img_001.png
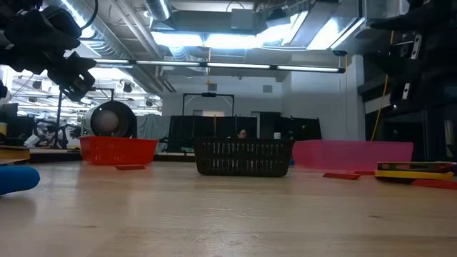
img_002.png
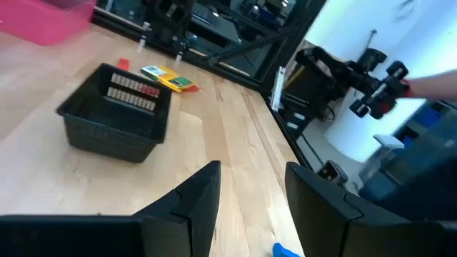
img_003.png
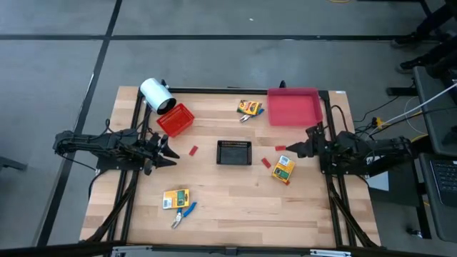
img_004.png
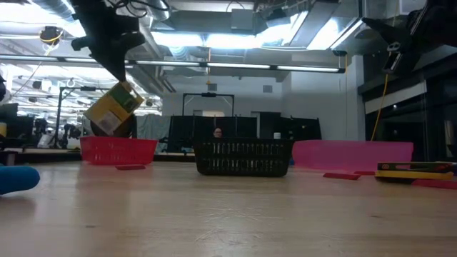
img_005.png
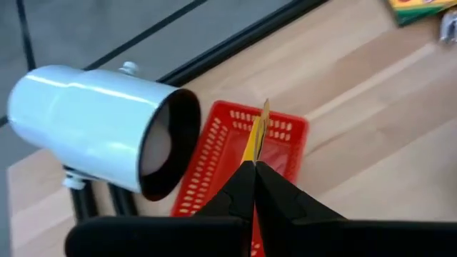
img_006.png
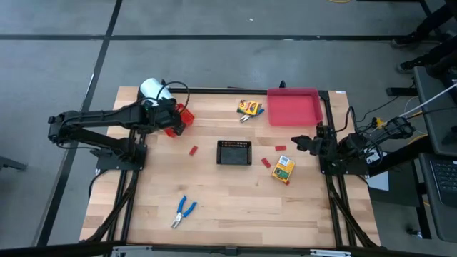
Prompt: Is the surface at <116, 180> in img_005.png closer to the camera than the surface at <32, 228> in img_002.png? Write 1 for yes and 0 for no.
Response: 0

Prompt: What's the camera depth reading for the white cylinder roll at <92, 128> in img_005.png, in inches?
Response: About 7.2 inches.

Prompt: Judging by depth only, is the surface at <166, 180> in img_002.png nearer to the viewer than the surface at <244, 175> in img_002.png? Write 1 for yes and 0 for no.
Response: 1

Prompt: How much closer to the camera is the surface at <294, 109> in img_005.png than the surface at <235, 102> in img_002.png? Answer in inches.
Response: 13.0 inches.

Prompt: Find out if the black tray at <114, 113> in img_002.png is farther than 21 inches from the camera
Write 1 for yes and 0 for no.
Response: 0

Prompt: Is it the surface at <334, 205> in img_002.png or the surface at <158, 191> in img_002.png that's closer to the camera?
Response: The surface at <334, 205> in img_002.png.

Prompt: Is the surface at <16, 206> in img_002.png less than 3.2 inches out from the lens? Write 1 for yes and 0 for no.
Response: 0

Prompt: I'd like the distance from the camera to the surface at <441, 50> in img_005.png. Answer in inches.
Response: About 12.0 inches.

